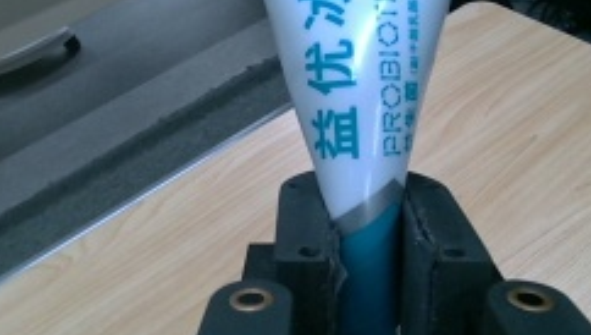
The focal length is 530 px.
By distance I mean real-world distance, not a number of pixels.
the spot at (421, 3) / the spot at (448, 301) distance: 45 millimeters
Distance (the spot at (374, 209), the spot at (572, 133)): 403 millimeters
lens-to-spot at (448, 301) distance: 75 millimeters
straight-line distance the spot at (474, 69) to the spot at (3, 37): 1150 millimeters
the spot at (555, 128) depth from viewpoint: 436 millimeters
